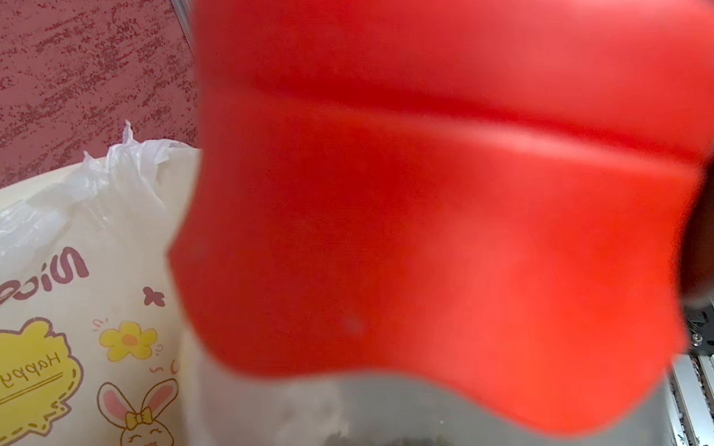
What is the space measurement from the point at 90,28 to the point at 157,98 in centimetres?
12.4

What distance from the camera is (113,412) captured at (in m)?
0.300

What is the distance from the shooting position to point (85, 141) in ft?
1.933

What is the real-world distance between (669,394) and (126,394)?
0.517 m

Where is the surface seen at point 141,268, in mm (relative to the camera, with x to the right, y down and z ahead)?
(-164, 34, 313)

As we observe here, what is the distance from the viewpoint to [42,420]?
0.255 m

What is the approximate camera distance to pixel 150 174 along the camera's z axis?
0.878 feet

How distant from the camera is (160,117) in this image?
71.3cm

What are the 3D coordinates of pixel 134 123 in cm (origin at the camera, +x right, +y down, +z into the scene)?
(-34.7, -14.4, 66.4)

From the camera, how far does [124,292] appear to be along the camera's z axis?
31.3 cm

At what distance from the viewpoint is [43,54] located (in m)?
0.544

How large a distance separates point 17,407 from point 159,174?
6.22 inches

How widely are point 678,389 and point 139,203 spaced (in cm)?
52.8

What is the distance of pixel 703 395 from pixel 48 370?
579 mm

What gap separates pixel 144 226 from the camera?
0.292 meters

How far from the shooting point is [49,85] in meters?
0.547

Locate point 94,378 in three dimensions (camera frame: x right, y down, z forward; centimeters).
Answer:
(-19.3, 11.0, 29.7)
